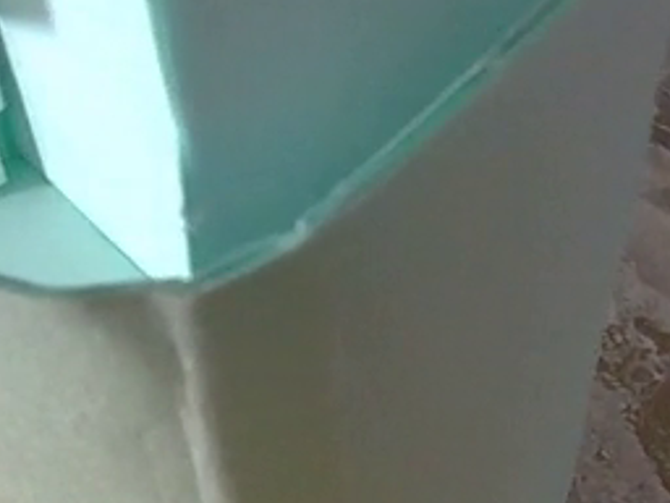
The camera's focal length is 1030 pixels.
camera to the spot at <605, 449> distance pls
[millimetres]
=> 279 mm.
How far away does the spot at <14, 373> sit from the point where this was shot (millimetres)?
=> 59 mm.
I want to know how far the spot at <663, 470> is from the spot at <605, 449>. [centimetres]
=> 1.5 cm.
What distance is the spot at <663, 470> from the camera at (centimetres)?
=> 27.5 cm.
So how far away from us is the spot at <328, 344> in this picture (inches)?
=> 2.4 in.
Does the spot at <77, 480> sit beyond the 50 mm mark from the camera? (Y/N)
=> Y.
